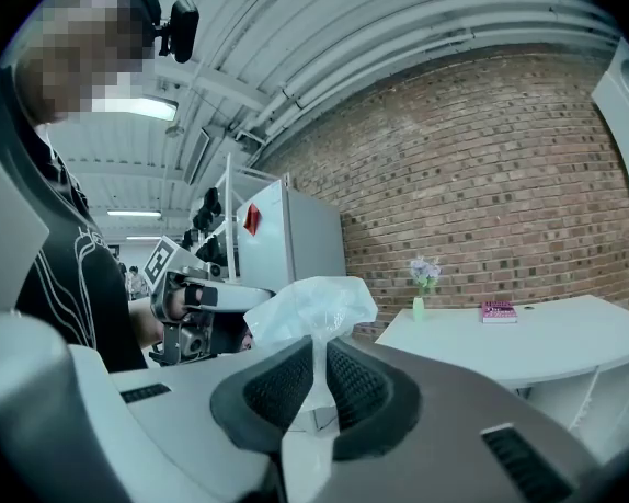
> Has the crumpled white plastic bag seen at <310, 309> got more than 20 centimetres of space between it and the camera?
Nope
> How far back from the lens is the point at <315, 220>, in centimeters? Leave out the unit.
100.4
> Camera-to-point at <228, 140> range, in centimeters? Leave out the unit.
167.7
